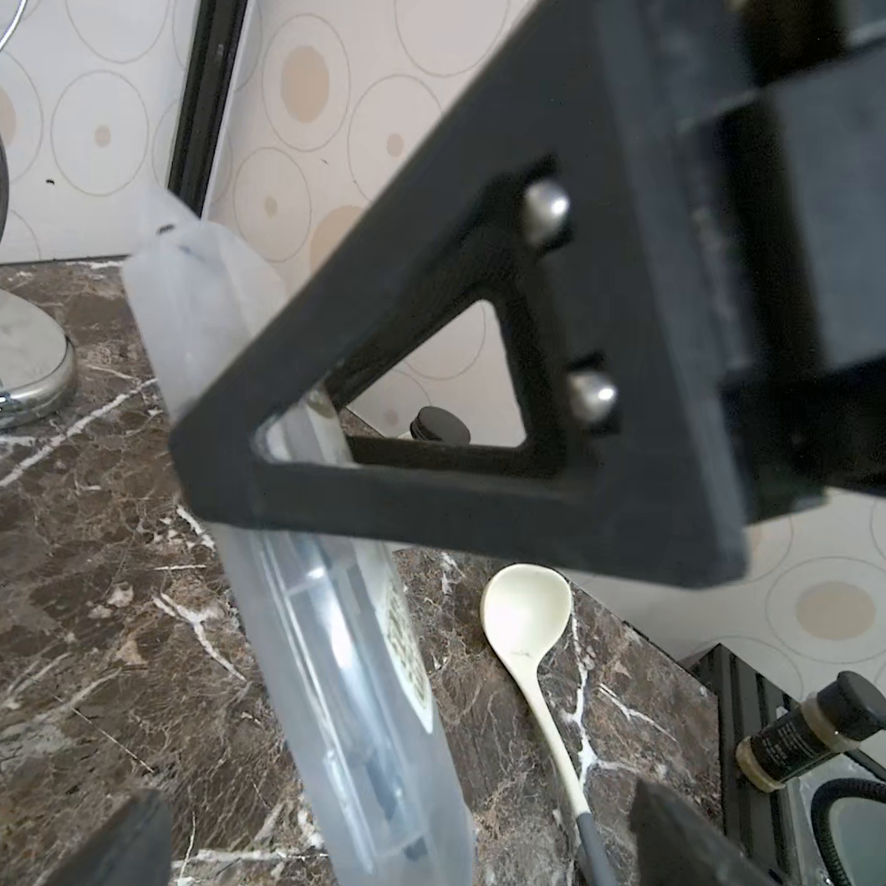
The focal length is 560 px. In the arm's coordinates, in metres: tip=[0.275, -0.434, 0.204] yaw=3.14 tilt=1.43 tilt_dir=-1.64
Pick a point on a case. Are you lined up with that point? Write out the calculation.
Case: at (342, 679)
Going straight down, the gripper lands at: (399, 818)
Offset right in the picture ≈ -0.015 m
Offset up in the picture ≈ 0.017 m
Picture right, in the arm's axes = (cos(yaw), sin(yaw)) = (cos(3.14), sin(3.14)) = (-1.000, 0.002)
Picture up, in the arm's axes = (-sin(yaw), cos(yaw)) = (-0.002, -1.000)
Move = offset right × picture right + offset up × picture up = -0.015 × (-1.000, 0.002) + 0.017 × (-0.002, -1.000) = (0.015, -0.017) m
Target = tip + move = (0.275, -0.434) + (0.015, -0.017) = (0.290, -0.451) m
Distance to move = √(0.015² + (-0.017)²) = 0.023 m
Lined up (within 0.02 m)? 0.023 ≥ 0.02, so no
